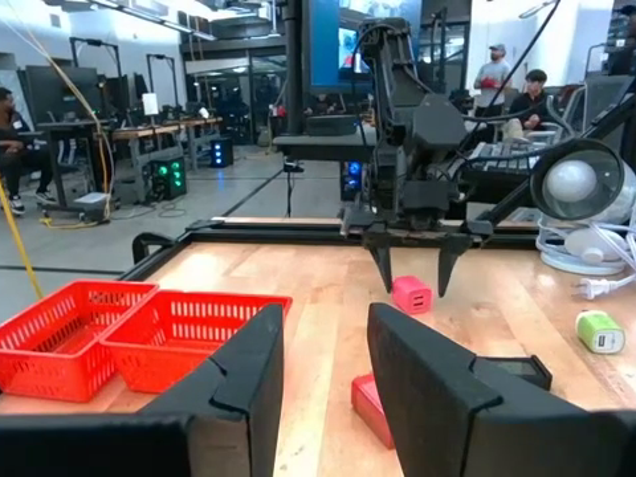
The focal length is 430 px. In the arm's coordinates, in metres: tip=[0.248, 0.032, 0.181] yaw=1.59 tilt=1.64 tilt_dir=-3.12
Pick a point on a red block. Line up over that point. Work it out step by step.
Red block: pixel (363, 390)
Spot straight below the gripper: below the image
Offset right in the image ≈ 0.046 m
Offset up in the image ≈ 0.195 m
Image right, in the arm's axes = (cos(yaw), sin(yaw)) = (cos(1.59), sin(1.59)) = (-0.019, 1.000)
Image up, in the arm's axes = (-sin(yaw), cos(yaw)) = (-1.000, -0.019)
Move = offset right × image right + offset up × image up = 0.046 × (-0.019, 1.000) + 0.195 × (-1.000, -0.019) = (-0.196, 0.042) m
Goal = tip + move = (0.248, 0.032) + (-0.196, 0.042) = (0.052, 0.074) m
Distance to move = √((-0.196)² + 0.042²) = 0.200 m
Lined up to begin with (within 0.02 m)? 0.200 ≥ 0.02, so no
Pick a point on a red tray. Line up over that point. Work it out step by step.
Red tray: pixel (45, 358)
Spot straight below the gripper: below the image
Offset right in the image ≈ -0.212 m
Offset up in the image ≈ 0.209 m
Image right, in the arm's axes = (cos(yaw), sin(yaw)) = (cos(1.59), sin(1.59)) = (-0.019, 1.000)
Image up, in the arm's axes = (-sin(yaw), cos(yaw)) = (-1.000, -0.019)
Move = offset right × image right + offset up × image up = -0.212 × (-0.019, 1.000) + 0.209 × (-1.000, -0.019) = (-0.205, -0.216) m
Goal = tip + move = (0.248, 0.032) + (-0.205, -0.216) = (0.043, -0.184) m
Distance to move = √((-0.205)² + (-0.216)²) = 0.298 m
Lined up to begin with (within 0.02 m)? 0.298 ≥ 0.02, so no
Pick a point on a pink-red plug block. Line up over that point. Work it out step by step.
Pink-red plug block: pixel (410, 292)
Spot straight below the gripper: below the image
Offset right in the image ≈ 0.131 m
Offset up in the image ≈ 0.371 m
Image right, in the arm's axes = (cos(yaw), sin(yaw)) = (cos(1.59), sin(1.59)) = (-0.019, 1.000)
Image up, in the arm's axes = (-sin(yaw), cos(yaw)) = (-1.000, -0.019)
Move = offset right × image right + offset up × image up = 0.131 × (-0.019, 1.000) + 0.371 × (-1.000, -0.019) = (-0.373, 0.124) m
Goal = tip + move = (0.248, 0.032) + (-0.373, 0.124) = (-0.125, 0.156) m
Distance to move = √((-0.373)² + 0.124²) = 0.393 m
Lined up to begin with (within 0.02 m)? 0.393 ≥ 0.02, so no
